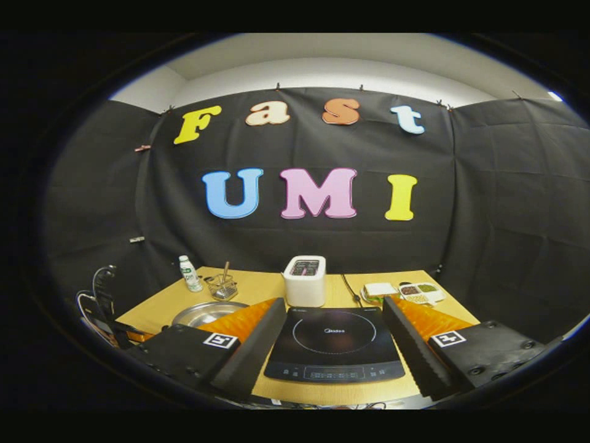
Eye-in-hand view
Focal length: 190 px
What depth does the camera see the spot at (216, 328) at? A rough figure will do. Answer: 9 cm
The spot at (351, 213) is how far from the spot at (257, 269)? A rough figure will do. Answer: 61 cm
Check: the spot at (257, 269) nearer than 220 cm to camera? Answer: yes
